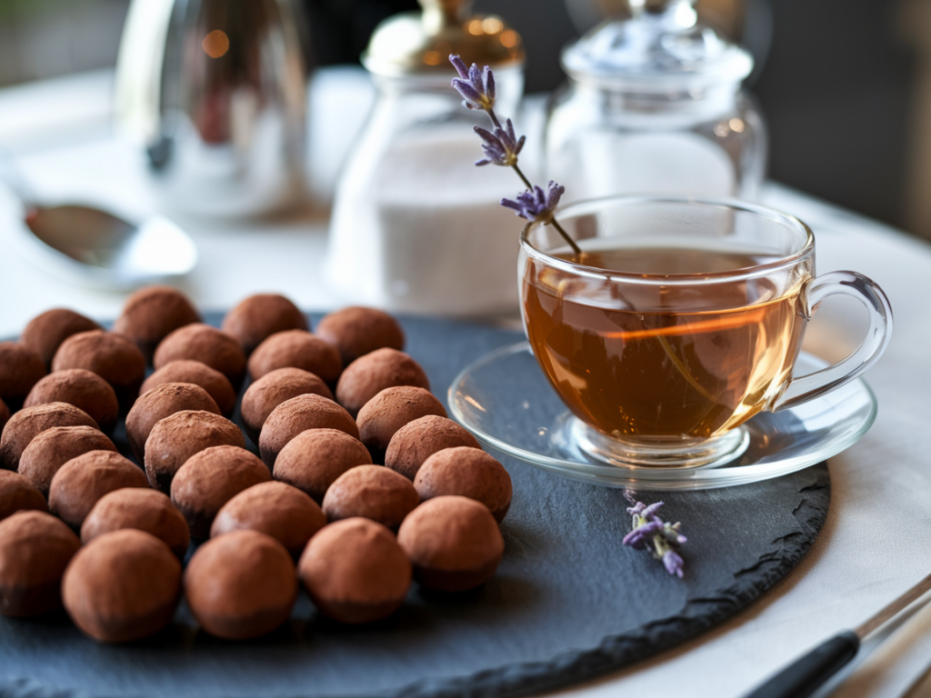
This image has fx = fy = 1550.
To grasp the clear glass cup handle, what opening width is needed in metres? 0.026
To grasp the chocolate truffle near (122, 586), what opening width is needed in metres? 0.029
Give your best guess for how wide the lavender sprig near (655, 535) is. Measure in metres. 0.014
